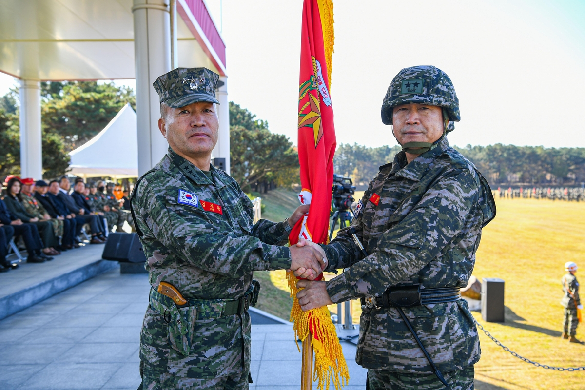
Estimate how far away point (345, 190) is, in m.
4.203
